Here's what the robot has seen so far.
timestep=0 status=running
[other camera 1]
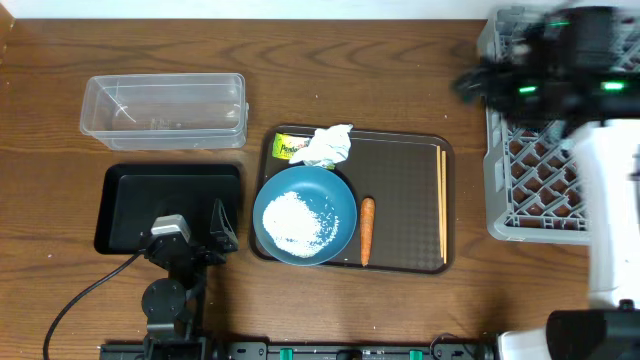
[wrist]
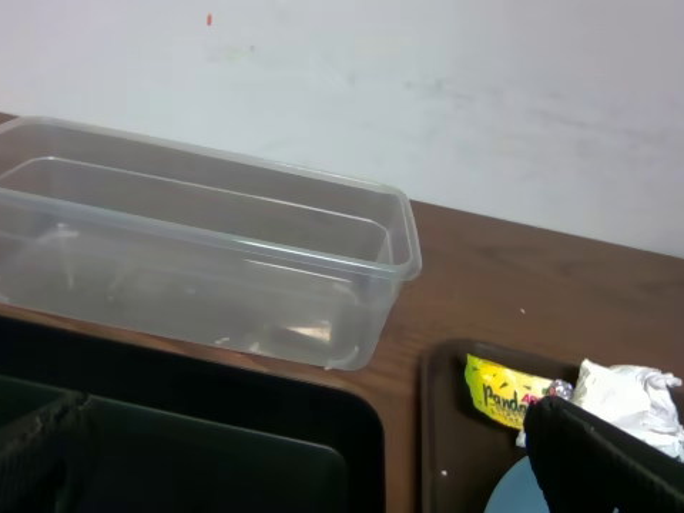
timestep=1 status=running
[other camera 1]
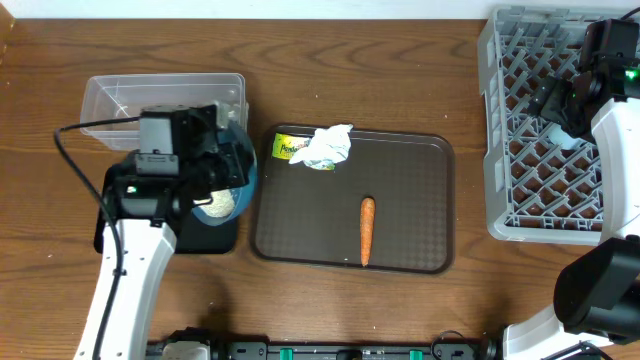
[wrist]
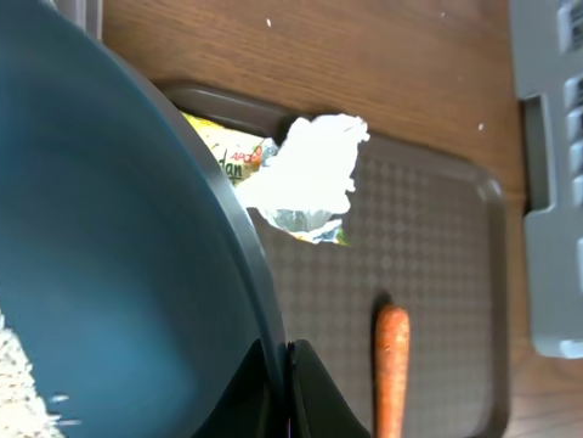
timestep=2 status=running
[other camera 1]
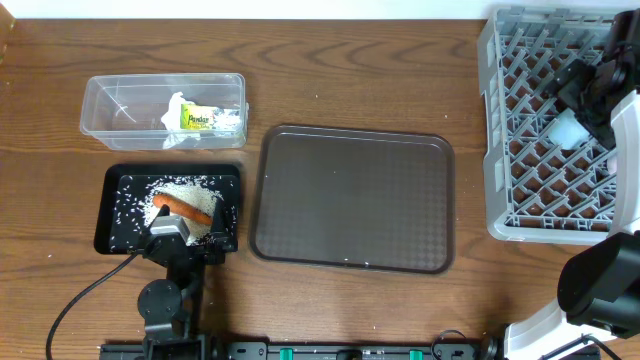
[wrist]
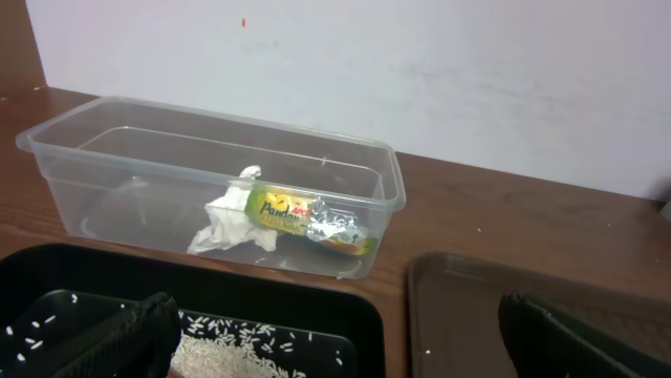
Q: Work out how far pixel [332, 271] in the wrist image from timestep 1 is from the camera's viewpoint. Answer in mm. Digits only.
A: 344
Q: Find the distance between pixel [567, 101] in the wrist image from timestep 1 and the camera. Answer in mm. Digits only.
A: 482
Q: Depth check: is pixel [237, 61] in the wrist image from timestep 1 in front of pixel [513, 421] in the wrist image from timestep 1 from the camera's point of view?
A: Yep.
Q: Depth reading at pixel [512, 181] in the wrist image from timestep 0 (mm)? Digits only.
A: 603
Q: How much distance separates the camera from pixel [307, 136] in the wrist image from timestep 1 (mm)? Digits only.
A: 314
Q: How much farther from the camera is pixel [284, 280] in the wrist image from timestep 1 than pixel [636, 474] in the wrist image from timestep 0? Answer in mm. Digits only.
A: 253
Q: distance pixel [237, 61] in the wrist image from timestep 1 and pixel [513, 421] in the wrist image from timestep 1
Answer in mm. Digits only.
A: 479
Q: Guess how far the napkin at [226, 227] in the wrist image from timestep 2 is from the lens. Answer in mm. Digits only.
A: 302
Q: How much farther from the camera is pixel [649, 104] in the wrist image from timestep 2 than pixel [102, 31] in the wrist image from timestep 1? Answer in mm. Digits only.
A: 286
